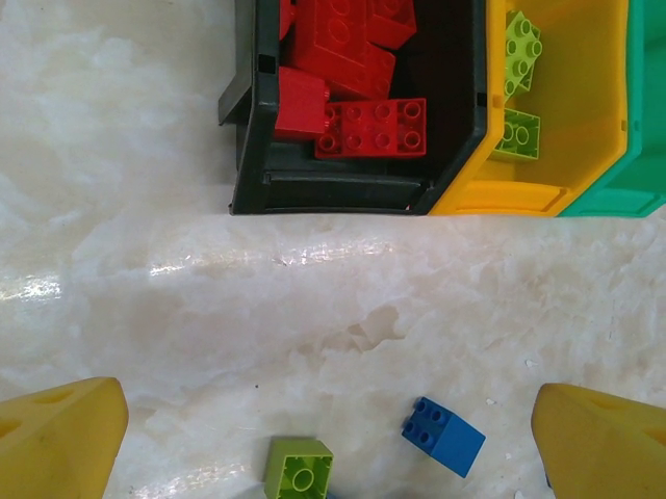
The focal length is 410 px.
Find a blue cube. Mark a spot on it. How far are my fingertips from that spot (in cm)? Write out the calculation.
Where the fingertips would meet: at (329, 402), depth ≈ 9.4 cm
Blue cube: at (433, 428), depth ≈ 27.2 cm
Forward = object depth − fingertip depth = 27.2 − 9.4 = 17.8 cm
Right of the fingertips ≈ 7.1 cm
Down from the fingertips ≈ 8.3 cm
Straight-line distance = √(forward² + right² + down²) = √(17.8² + 7.1² + 8.3²) = 20.9 cm
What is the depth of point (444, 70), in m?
0.220
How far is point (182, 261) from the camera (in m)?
0.222
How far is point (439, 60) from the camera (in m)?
0.223
